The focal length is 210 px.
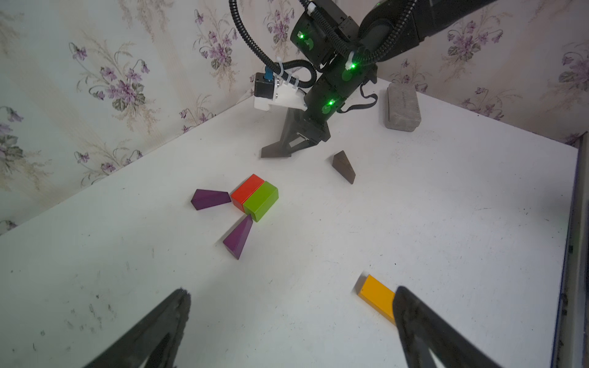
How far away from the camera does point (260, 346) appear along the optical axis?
10.15 inches

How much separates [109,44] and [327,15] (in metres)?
0.39

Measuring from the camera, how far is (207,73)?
20.87 inches

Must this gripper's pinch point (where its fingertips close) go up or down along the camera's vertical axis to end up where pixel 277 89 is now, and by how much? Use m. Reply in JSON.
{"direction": "up", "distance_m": 0.186}

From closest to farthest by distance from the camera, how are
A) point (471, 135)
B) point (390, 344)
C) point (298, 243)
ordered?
point (390, 344), point (298, 243), point (471, 135)

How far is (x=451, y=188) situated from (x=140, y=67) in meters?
0.66

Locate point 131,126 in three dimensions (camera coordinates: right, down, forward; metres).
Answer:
(-0.350, -0.112, 0.455)

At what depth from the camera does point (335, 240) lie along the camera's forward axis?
338 millimetres

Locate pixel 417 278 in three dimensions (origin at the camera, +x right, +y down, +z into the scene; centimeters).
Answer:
(18.3, 13.3, 30.0)

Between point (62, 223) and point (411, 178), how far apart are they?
650 mm

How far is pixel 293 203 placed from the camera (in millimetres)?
382

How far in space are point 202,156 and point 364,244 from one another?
37.3 centimetres

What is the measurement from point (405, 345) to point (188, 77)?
0.59 m

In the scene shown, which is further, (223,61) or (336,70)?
(223,61)

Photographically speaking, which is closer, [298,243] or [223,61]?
[298,243]

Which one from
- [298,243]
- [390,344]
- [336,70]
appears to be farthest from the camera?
[298,243]

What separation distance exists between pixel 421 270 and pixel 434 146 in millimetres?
282

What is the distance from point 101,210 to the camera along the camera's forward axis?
381mm

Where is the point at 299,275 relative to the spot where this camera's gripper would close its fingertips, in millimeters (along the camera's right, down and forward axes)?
(13, 81, 211)

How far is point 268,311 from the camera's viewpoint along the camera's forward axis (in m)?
0.28

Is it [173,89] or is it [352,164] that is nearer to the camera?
[352,164]

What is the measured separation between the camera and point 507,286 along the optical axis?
29.2 cm

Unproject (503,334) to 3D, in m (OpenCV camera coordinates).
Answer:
(0.266, 0.180, 0.259)

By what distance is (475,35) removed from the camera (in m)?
0.53

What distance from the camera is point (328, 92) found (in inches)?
12.65

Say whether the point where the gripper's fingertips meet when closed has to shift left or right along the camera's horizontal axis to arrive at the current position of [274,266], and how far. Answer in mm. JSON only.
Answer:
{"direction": "left", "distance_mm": 25}

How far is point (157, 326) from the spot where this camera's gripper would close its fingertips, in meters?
0.05
